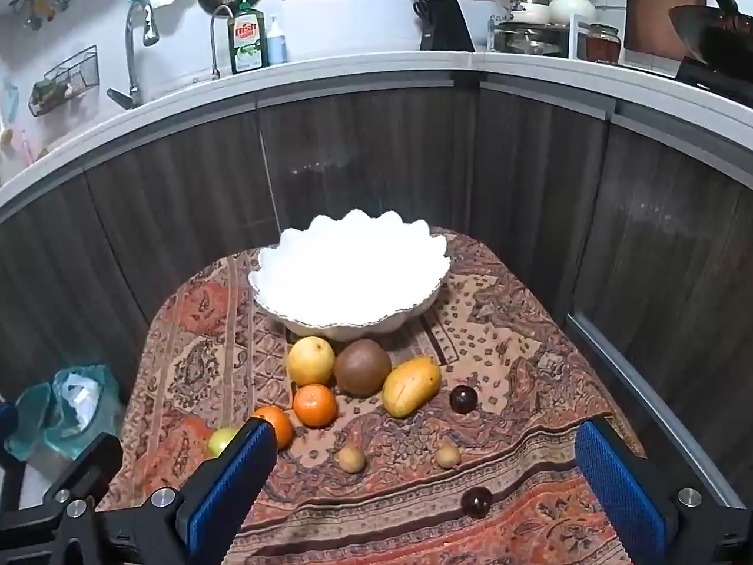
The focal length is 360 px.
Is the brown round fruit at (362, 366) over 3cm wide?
yes
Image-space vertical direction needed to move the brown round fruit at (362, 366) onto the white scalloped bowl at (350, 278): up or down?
up
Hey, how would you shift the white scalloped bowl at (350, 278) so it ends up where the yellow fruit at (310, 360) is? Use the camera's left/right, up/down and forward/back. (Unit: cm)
left 0.5, down 10.4, back 18.3
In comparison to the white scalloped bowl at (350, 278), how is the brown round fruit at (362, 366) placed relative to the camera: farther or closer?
closer
